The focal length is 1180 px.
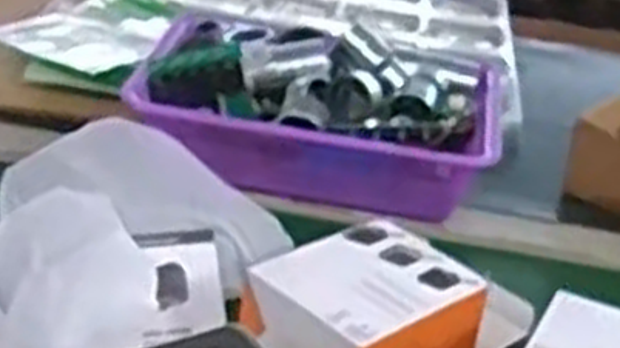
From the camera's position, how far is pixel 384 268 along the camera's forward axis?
706 mm

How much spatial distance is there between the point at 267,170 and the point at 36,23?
28.9 cm

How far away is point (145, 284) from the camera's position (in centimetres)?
63.4

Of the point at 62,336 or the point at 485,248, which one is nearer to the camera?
the point at 62,336

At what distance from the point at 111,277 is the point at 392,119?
30.5cm

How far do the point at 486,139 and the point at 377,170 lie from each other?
87mm

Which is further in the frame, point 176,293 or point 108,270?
point 176,293

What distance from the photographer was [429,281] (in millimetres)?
698

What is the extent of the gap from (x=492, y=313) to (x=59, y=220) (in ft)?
0.908

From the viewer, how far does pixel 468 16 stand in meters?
1.290

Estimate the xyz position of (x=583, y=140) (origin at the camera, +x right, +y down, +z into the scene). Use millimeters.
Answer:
(215, -26, 918)

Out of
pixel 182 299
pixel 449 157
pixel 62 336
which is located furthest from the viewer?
pixel 449 157

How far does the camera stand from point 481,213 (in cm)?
91.0

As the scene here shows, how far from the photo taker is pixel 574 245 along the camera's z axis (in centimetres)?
88.7

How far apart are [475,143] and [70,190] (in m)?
0.304

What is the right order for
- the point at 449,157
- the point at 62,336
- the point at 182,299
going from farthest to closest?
1. the point at 449,157
2. the point at 182,299
3. the point at 62,336

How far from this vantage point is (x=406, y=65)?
0.937 m

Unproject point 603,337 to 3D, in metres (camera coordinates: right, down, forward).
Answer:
(0.167, 0.094, 0.663)

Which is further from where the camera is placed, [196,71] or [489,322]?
[196,71]

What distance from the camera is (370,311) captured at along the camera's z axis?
666mm

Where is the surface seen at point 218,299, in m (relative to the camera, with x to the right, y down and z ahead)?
(-0.057, 0.078, 0.736)

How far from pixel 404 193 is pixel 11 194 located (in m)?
0.279

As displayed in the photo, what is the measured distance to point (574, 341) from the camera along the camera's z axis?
0.660 meters
